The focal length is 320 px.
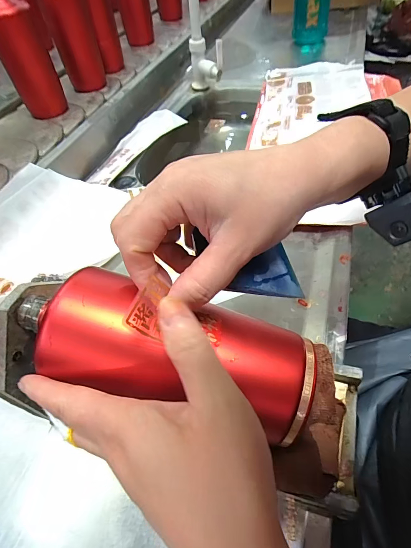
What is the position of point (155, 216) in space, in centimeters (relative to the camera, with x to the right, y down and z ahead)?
(-2.6, -3.0, 17.0)

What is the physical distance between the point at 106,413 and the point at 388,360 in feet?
1.013

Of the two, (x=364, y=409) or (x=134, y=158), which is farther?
(x=134, y=158)

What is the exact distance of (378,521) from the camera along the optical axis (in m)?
0.233

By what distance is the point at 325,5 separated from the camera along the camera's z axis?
2.940 feet

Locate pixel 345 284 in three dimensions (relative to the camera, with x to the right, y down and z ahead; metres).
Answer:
(0.156, 0.012, 0.347)

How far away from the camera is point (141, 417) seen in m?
0.148

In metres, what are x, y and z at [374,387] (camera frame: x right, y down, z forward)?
(0.176, 0.118, 0.318)

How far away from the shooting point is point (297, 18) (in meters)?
0.882

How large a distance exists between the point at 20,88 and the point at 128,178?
0.999 ft

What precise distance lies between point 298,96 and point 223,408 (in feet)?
2.295

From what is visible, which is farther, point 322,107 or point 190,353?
point 322,107

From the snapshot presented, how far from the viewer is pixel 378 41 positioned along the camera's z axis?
5.033ft

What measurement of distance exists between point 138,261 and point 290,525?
21.4 centimetres

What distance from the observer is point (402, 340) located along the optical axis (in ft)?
1.142

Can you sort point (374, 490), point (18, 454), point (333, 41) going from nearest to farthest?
1. point (374, 490)
2. point (18, 454)
3. point (333, 41)

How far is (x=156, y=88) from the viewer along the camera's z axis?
79.3cm

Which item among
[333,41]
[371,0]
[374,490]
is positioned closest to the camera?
[374,490]

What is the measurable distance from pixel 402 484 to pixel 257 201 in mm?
244

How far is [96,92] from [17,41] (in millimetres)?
165

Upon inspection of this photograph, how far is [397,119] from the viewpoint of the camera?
0.206 metres

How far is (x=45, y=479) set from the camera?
264 mm

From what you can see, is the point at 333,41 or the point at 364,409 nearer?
the point at 364,409
